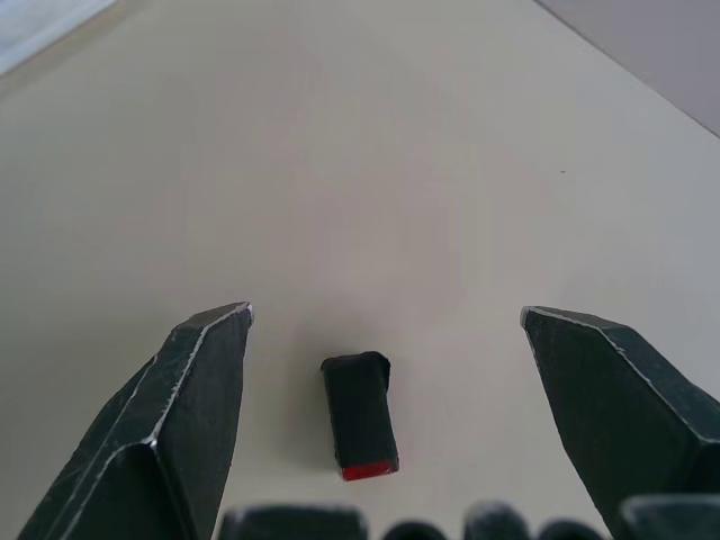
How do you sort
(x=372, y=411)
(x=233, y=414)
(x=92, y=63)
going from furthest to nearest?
(x=92, y=63) > (x=372, y=411) > (x=233, y=414)

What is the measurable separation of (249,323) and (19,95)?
0.109 m

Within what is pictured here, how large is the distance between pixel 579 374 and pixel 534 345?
0.058 feet

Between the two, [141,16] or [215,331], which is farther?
[141,16]

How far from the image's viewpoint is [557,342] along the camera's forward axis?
8.7 centimetres

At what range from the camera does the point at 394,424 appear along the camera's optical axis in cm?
11.8

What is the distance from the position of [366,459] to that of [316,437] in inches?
0.58

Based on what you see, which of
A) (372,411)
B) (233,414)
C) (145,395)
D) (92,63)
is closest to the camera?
(145,395)

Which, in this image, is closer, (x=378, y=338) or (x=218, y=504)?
(x=218, y=504)

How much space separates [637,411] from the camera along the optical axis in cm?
6.5

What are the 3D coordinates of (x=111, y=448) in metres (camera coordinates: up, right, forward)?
(-0.022, -0.031, 0.056)

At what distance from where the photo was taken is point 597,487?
75mm

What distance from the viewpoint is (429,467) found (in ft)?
0.371

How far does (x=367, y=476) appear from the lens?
4.28 inches

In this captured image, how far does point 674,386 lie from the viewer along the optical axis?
0.205ft

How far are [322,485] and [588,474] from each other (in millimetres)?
63

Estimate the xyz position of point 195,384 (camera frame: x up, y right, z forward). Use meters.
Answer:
(-0.017, -0.024, 0.067)

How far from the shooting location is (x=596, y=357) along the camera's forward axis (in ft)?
0.243

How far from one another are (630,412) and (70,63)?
0.174 metres

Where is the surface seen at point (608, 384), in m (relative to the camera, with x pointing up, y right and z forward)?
(-0.018, 0.040, 0.071)

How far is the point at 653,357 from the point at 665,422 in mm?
11

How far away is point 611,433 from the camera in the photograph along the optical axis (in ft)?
0.232

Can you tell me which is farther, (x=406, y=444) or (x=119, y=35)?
(x=119, y=35)
